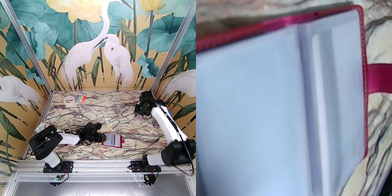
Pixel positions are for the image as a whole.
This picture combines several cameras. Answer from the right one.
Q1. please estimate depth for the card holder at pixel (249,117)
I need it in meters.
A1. The depth is 0.102m.

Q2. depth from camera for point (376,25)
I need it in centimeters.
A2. Point (376,25) sits about 22.8cm away.

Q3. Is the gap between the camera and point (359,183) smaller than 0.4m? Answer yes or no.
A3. Yes

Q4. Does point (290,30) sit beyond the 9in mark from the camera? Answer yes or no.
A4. No

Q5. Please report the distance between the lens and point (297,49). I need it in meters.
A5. 0.123m.

